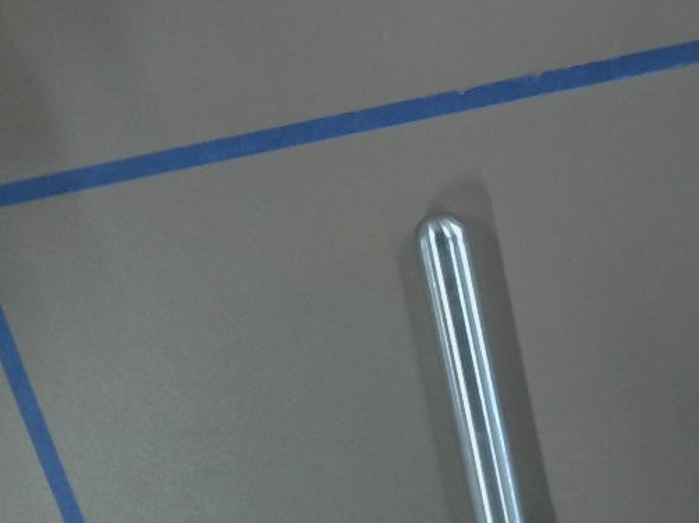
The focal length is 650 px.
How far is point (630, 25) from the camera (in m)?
0.278
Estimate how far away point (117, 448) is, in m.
0.317
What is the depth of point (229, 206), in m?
0.292
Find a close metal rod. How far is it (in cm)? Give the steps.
Location: (443, 241)
Endpoints: (449, 378), (491, 369)
Size in pixels = √((491 − 449)² + (378 − 369)²) = 43 px
Real size ≈ 2.0 cm
Depth = focal length × real size ÷ size in pixels = 650 × 2.0 ÷ 43 = 30.2 cm
